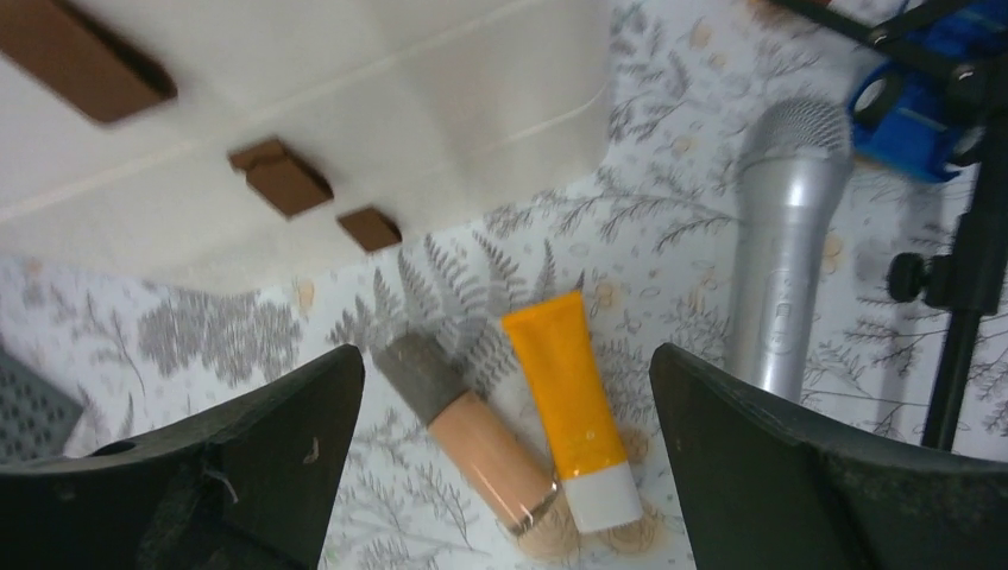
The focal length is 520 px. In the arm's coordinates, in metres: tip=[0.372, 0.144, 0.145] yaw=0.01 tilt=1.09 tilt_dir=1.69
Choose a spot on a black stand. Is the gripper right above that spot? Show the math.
Black stand: pixel (961, 279)
Where the gripper would land: (555, 372)
Gap right in the image ≈ 0.168 m
Gap up in the image ≈ 0.033 m
Image right, in the arm's axes = (cos(yaw), sin(yaw)) = (cos(0.01), sin(0.01)) = (1.000, 0.010)
Image up, in the arm's axes = (-sin(yaw), cos(yaw)) = (-0.010, 1.000)
Move = gap right × image right + gap up × image up = 0.168 × (1.000, 0.010) + 0.033 × (-0.010, 1.000) = (0.168, 0.035) m
New position = tip + move = (0.372, 0.144) + (0.168, 0.035) = (0.540, 0.179) m
Distance to move = √(0.168² + 0.035²) = 0.172 m
Lined up (within 0.02 m)? 0.172 ≥ 0.02, so no
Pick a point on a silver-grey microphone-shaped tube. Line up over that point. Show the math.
Silver-grey microphone-shaped tube: pixel (795, 163)
Where the gripper would land: (555, 372)
Gap right in the image ≈ 0.115 m
Gap up in the image ≈ 0.091 m
Image right, in the arm's axes = (cos(yaw), sin(yaw)) = (cos(0.01), sin(0.01)) = (1.000, 0.010)
Image up, in the arm's axes = (-sin(yaw), cos(yaw)) = (-0.010, 1.000)
Move = gap right × image right + gap up × image up = 0.115 × (1.000, 0.010) + 0.091 × (-0.010, 1.000) = (0.114, 0.092) m
New position = tip + move = (0.372, 0.144) + (0.114, 0.092) = (0.486, 0.236) m
Distance to move = √(0.114² + 0.092²) = 0.146 m
Lined up before moving (within 0.02 m)? 0.146 ≥ 0.02, so no
